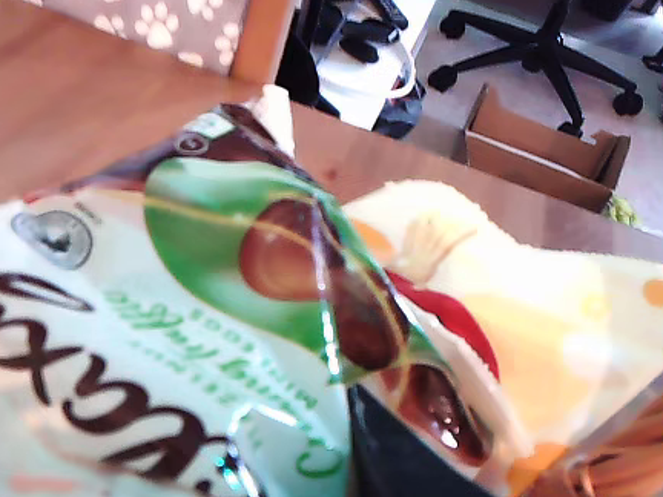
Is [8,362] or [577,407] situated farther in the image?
[577,407]

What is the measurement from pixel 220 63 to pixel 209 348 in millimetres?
452

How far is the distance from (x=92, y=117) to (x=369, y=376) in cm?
37.8

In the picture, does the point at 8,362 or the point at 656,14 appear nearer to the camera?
the point at 8,362

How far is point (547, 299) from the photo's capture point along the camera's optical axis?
0.532ft

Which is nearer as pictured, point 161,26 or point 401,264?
point 401,264

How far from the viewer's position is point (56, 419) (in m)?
0.084

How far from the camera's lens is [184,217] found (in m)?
0.108

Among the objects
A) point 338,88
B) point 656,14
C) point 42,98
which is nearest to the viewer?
point 42,98

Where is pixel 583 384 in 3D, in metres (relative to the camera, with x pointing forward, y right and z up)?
(0.151, 0.053, -0.029)

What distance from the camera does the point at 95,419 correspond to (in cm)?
8.6

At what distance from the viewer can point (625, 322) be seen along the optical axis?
16.6 cm

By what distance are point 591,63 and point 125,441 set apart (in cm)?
245.1

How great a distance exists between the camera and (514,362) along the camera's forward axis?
15.0 centimetres

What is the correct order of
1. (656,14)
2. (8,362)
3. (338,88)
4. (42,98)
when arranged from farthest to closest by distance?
(656,14) > (338,88) > (42,98) > (8,362)

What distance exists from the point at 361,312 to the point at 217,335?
0.089 feet

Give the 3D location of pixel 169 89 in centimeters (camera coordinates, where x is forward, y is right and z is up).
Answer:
(48.7, -11.5, 11.3)

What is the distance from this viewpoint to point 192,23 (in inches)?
19.97

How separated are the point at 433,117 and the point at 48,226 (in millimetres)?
1902

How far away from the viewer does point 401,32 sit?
1.436m

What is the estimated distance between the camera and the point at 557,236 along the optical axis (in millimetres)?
482

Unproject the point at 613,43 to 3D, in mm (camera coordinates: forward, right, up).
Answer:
(2730, 1056, 772)

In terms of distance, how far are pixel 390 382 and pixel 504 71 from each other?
2328 mm
